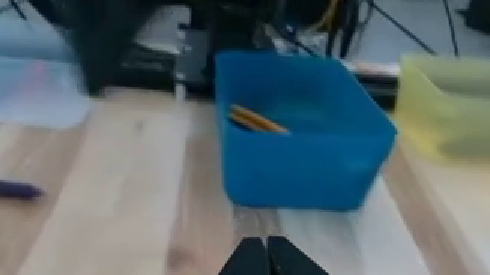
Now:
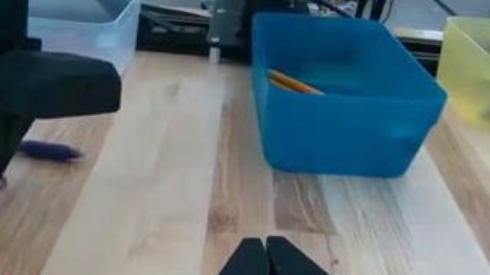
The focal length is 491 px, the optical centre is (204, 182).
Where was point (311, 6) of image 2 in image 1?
[277, 42]
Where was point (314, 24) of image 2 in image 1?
[275, 62]
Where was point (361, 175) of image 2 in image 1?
[320, 209]
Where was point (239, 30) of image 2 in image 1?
[205, 67]
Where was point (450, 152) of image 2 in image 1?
[407, 186]
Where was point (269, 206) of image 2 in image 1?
[229, 241]
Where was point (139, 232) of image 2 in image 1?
[97, 270]
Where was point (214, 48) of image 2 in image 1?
[179, 85]
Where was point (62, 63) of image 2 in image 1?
moved
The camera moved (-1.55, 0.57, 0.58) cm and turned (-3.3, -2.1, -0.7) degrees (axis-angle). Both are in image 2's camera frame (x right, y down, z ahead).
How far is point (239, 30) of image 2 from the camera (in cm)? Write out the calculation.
In image 1: (205, 67)
Lens distortion: small
Without the rotation = (205, 67) rotated by (3.3, 2.1, 0.7) degrees = (225, 37)
Parallax in x = 225 - 239 = -14 px
Pixels from centre = 225 - 204 = 21 px
Depth = (focal length · move right - pixels from centre · move ahead) / parallax = (491 · (-1.55) - 21 · 0.58) / (-14) = (-761.05 - 12.18) / (-14) = -773.23 / (-14) = 55.2 cm
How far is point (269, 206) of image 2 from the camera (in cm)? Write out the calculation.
In image 1: (229, 241)
Lens distortion: small
Without the rotation = (229, 241) rotated by (3.3, 2.1, 0.7) degrees = (246, 213)
Parallax in x = 246 - 269 = -23 px
Pixels from centre = 246 - 204 = 42 px
Depth = (focal length · move right - pixels from centre · move ahead) / parallax = (491 · (-1.55) - 42 · 0.58) / (-23) = (-761.05 - 24.36) / (-23) = -785.41 / (-23) = 34.1 cm
